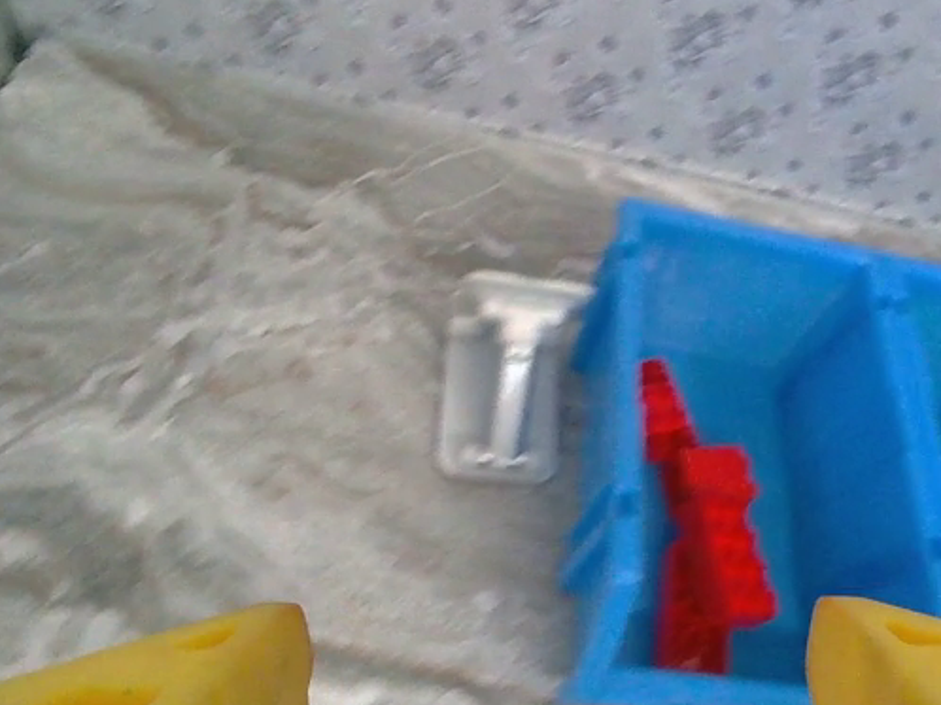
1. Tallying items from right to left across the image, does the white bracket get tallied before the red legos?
no
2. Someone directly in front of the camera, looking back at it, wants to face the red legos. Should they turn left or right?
left
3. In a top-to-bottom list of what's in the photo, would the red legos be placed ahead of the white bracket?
no
